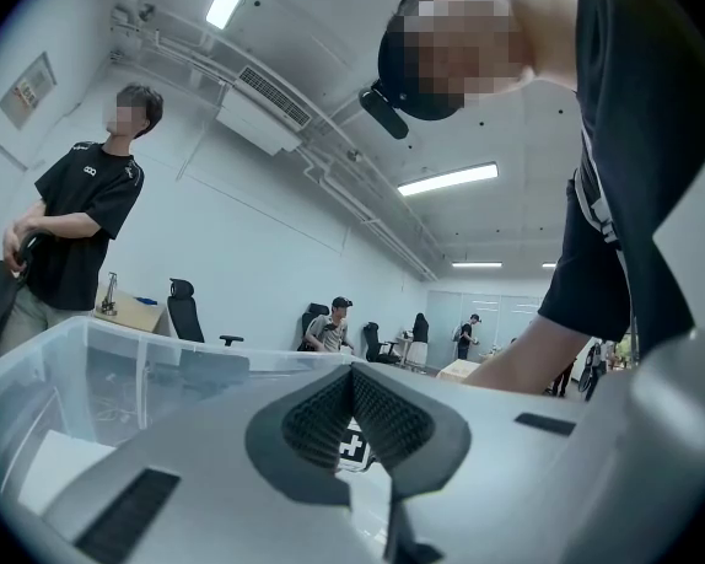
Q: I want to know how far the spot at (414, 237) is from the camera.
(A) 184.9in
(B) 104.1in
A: (A)
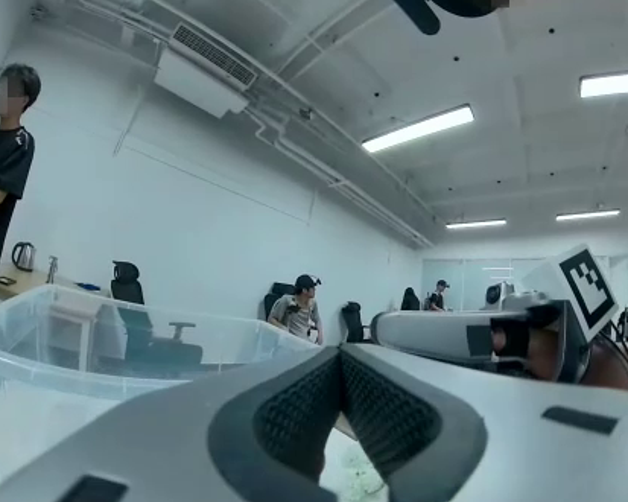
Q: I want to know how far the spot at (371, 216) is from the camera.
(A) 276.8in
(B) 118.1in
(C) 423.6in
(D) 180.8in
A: (D)
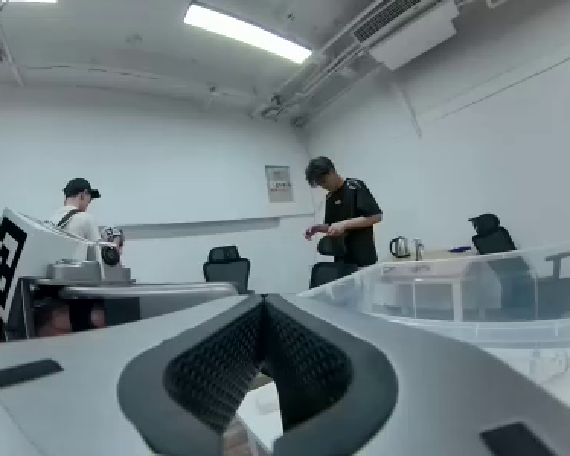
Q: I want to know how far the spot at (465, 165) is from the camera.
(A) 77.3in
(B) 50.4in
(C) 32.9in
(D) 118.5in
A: (A)
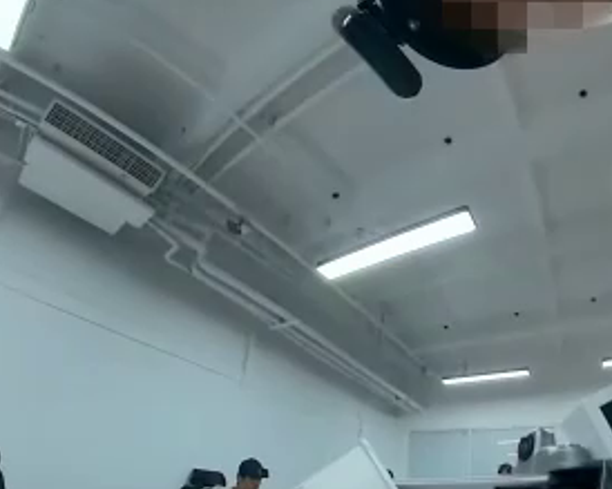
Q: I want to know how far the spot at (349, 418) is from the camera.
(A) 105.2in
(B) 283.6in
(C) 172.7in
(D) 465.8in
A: (C)
